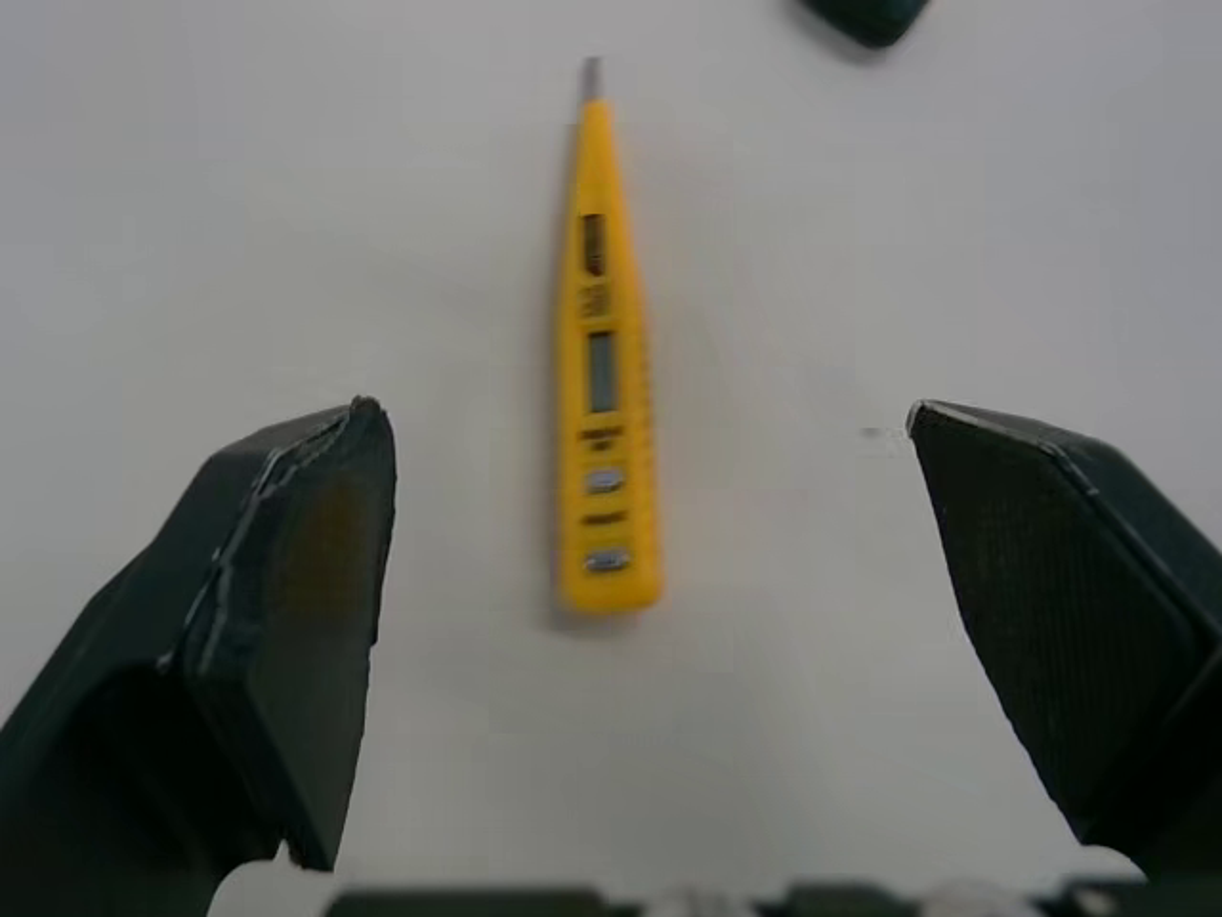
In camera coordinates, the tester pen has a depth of 141 mm.
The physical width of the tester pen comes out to 17 mm.
